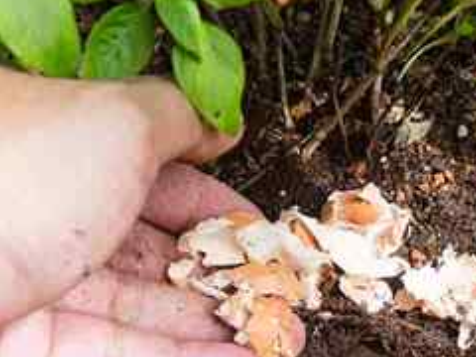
What's the camera's distance to the green leaf near (215, 80) (cm)? Format: JSON
Answer:
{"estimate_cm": 50.4}
What's the camera's distance to the broken white eggshell near (453, 292) (cm)? Format: JSON
Answer:
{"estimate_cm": 56.5}
What's the camera's distance to the eggshell fragment near (367, 217) (cm)? Format: JSON
Answer:
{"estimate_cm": 56.9}
